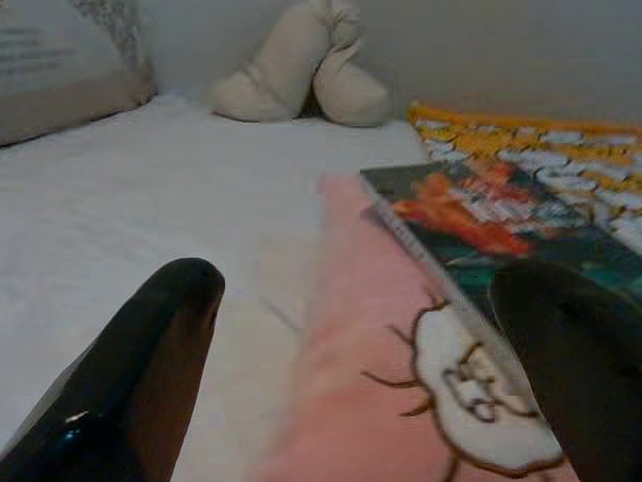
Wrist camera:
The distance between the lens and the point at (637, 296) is 22.3 centimetres.
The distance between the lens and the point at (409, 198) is 28.5 centimetres.
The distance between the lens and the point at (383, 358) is 18.2 centimetres.
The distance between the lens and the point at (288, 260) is 48.9 centimetres.
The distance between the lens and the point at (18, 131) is 81.4 centimetres.
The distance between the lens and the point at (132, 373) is 6.1 centimetres.
